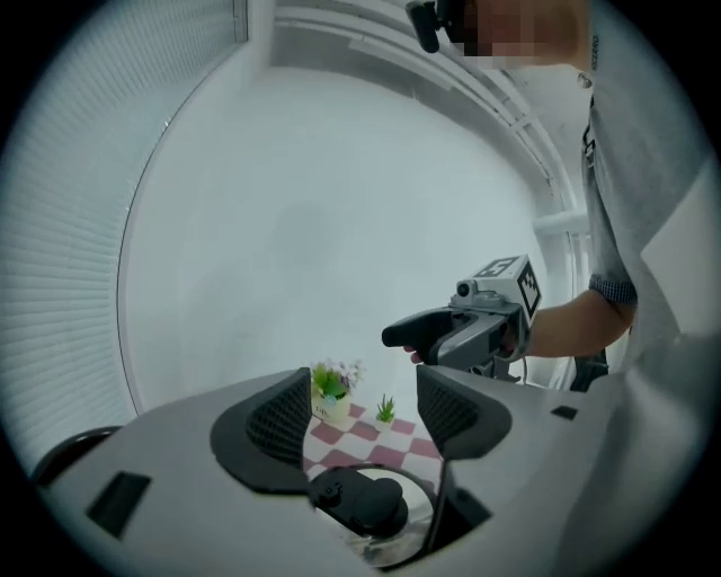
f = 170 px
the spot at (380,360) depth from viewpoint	72.3 cm.
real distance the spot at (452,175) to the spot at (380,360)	117.9 cm.
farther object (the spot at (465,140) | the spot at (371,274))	The spot at (465,140).
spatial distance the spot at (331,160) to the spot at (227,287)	69.8 cm.
